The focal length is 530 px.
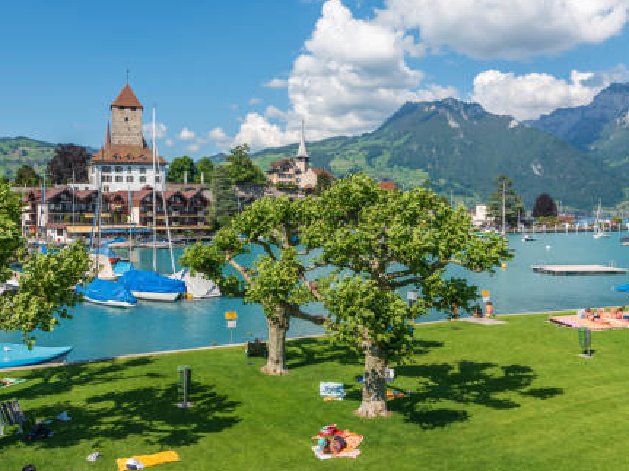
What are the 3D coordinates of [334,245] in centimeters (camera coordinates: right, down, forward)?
(74, 38, 2010)

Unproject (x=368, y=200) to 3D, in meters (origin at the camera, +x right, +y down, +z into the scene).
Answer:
(2.26, -1.48, 22.72)

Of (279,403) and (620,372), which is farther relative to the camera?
(620,372)

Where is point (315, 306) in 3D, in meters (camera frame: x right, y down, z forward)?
(0.09, 8.03, 60.33)

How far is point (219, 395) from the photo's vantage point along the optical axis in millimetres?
22706

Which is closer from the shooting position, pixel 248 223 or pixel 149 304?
pixel 248 223

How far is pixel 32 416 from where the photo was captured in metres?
20.0

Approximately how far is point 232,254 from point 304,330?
2316 cm

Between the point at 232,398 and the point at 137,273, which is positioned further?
the point at 137,273

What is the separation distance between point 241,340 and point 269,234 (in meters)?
22.1

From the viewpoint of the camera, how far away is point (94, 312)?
59.0m

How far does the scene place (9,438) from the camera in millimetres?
17884

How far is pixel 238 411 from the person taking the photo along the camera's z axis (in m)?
20.9

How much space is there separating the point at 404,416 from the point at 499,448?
3.87 metres

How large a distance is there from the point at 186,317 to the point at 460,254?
42520 millimetres

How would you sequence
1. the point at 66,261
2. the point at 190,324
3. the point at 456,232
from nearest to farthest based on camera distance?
the point at 66,261 < the point at 456,232 < the point at 190,324

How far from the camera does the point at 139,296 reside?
63.9m

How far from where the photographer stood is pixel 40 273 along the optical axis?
16.1 metres

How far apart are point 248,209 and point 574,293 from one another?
61.6 m

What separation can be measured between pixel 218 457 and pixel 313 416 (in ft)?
15.9

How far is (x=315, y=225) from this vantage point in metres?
23.2

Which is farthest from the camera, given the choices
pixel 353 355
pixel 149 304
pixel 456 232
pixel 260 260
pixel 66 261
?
pixel 149 304

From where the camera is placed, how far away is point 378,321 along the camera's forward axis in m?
18.4
